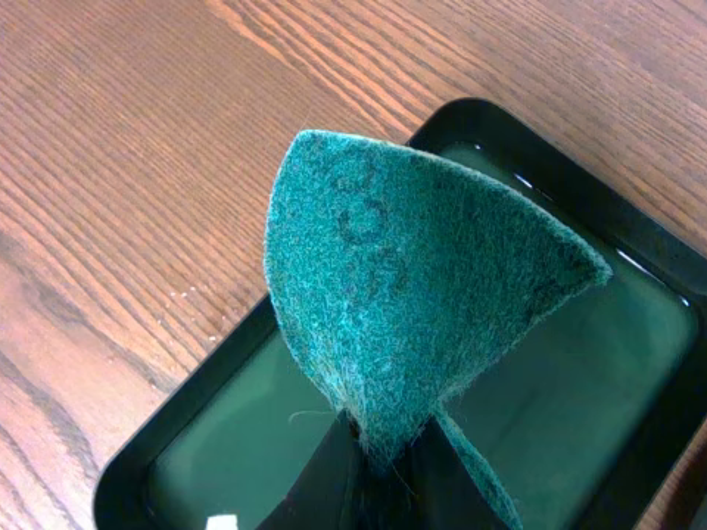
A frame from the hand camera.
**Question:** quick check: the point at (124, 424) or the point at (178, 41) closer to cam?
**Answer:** the point at (124, 424)

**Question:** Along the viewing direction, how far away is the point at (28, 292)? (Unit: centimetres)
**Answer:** 27.1 cm

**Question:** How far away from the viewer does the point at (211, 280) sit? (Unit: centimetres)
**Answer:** 26.8 cm

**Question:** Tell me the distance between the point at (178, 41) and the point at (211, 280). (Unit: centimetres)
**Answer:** 16.0 cm

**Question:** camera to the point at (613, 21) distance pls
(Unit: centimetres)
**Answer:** 30.2 cm

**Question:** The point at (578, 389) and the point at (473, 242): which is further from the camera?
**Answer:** the point at (578, 389)

